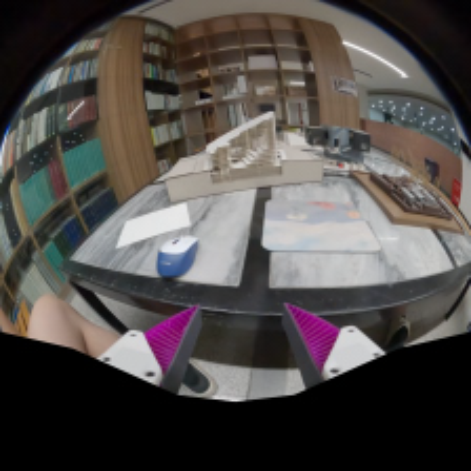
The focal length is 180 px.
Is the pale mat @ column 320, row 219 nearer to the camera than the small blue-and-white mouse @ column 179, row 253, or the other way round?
the small blue-and-white mouse

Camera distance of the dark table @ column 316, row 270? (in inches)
11.2 inches

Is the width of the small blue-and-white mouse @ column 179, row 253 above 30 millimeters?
yes

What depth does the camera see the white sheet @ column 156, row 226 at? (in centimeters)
46.3 centimeters

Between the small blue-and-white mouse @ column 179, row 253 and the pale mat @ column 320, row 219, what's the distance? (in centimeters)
32.1 centimeters

